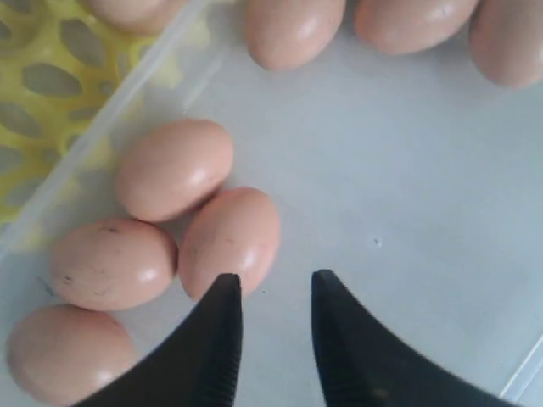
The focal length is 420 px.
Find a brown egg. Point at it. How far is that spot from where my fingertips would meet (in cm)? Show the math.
Where the fingertips would meet: pixel (275, 303), depth ≈ 12.0 cm
Brown egg: pixel (229, 242), depth ≈ 17.4 cm
Ahead = object depth - fingertip depth = 17.4 - 12.0 = 5.4 cm
Right of the fingertips ≈ -1.8 cm
Down from the fingertips ≈ -1.0 cm
Distance = sqrt(ahead^2 + right^2 + down^2) = sqrt(5.4^2 + (-1.8)^2 + (-1.0)^2) = 5.8 cm
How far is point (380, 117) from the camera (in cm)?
22.2
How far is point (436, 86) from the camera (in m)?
0.222
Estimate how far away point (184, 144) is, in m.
0.182
